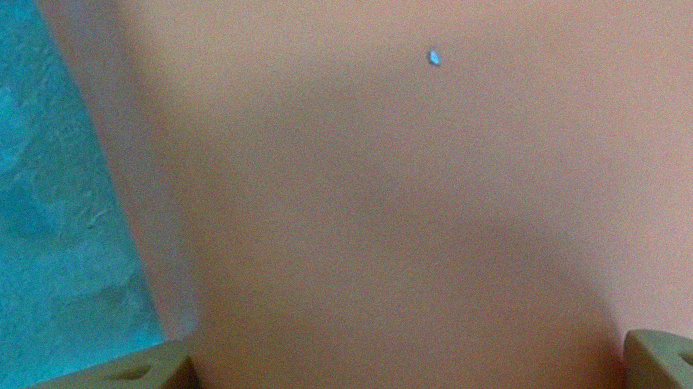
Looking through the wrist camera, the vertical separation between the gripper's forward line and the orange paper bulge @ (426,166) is one inch up.
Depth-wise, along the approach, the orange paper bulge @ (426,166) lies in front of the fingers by one inch.
